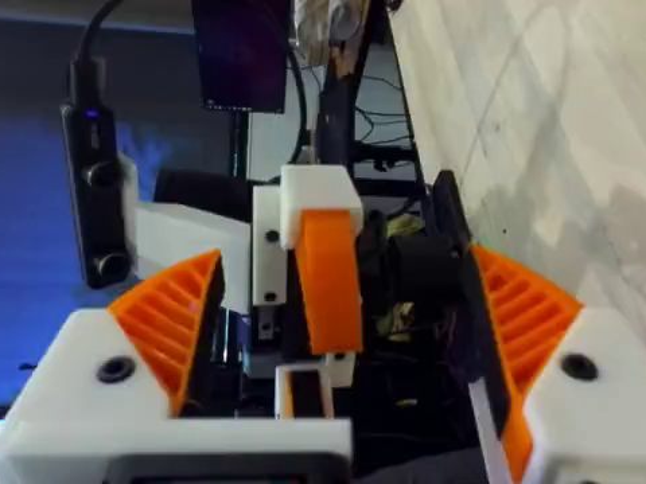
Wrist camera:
Checking: how far is point column 31, row 163 from point column 98, row 77? Give it in inches. Leave out the unit. Answer: 107.1
Distance, point column 226, row 207 to point column 534, row 186? Give it in inches. Leave out the unit. Answer: 8.7
So how far away from us is point column 534, row 186 in this picture? Give it in inches. Leave out the unit. Answer: 13.7
